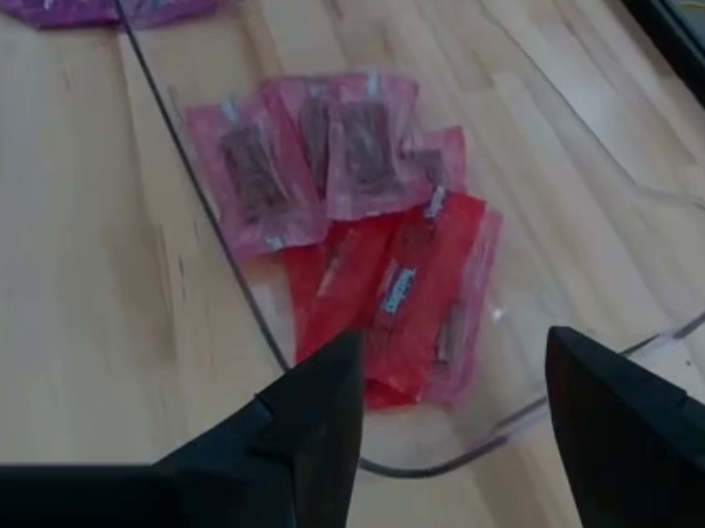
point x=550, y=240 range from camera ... 30.8 cm
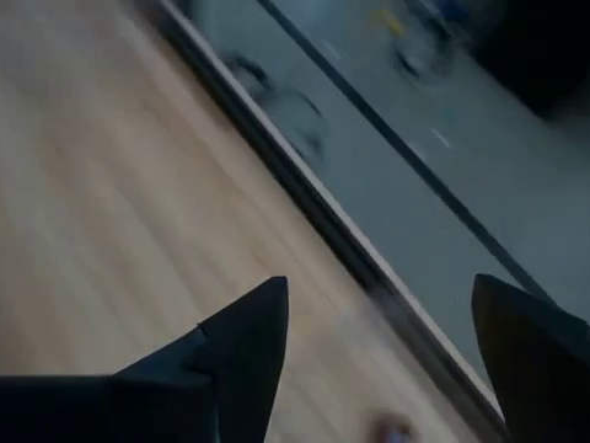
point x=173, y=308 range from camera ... 33.3 cm
